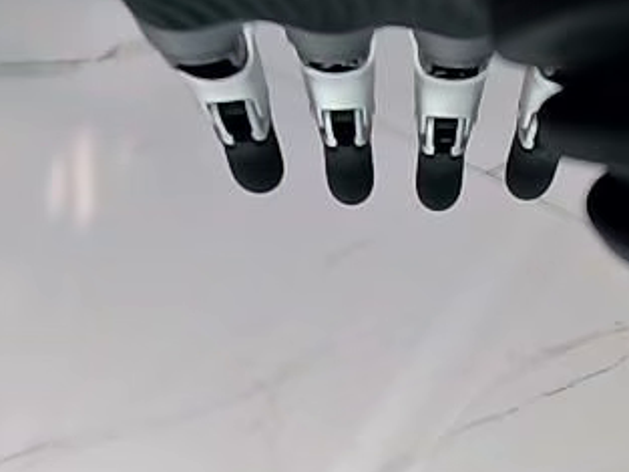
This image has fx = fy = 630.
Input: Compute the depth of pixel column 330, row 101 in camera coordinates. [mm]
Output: 156
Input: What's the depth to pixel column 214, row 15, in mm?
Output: 87
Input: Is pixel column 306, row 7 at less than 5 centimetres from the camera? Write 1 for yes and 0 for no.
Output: 0
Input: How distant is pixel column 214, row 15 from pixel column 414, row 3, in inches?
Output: 1
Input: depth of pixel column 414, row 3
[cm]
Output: 7
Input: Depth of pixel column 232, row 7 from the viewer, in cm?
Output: 9
